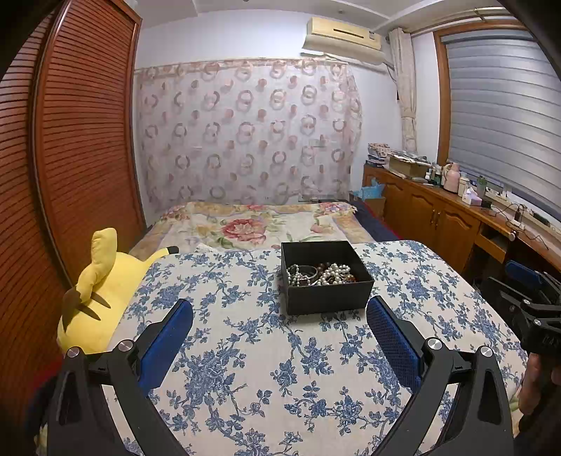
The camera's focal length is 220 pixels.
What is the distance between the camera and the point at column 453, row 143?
I'd estimate 136.4cm.
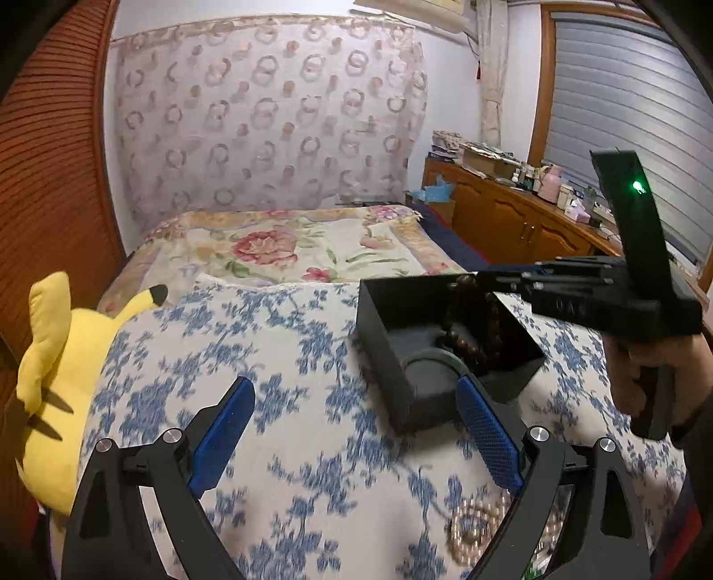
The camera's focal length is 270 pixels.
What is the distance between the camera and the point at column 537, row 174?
I'd estimate 137.0cm.
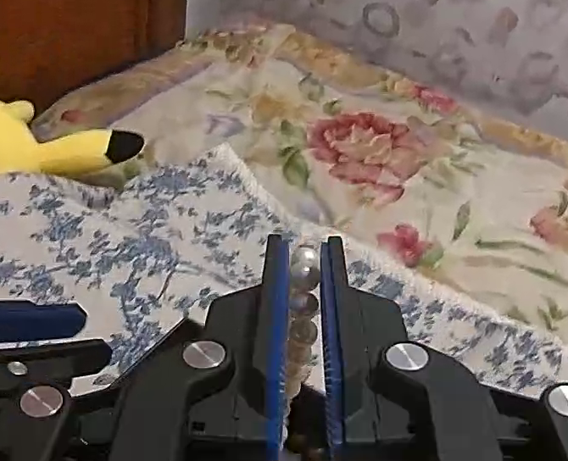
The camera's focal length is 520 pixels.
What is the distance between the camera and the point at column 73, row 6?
I'd estimate 101.3cm.
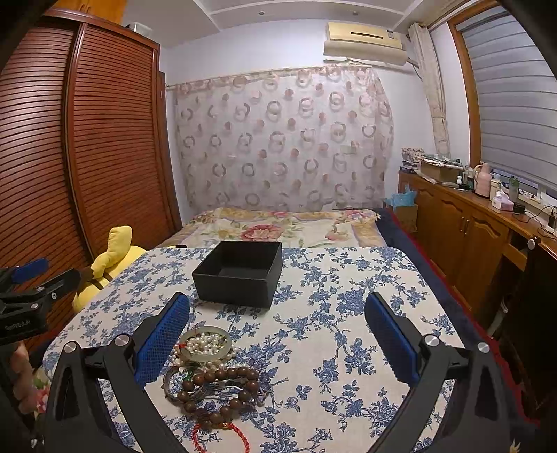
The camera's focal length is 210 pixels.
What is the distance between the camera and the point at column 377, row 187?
I'd estimate 206.1cm.
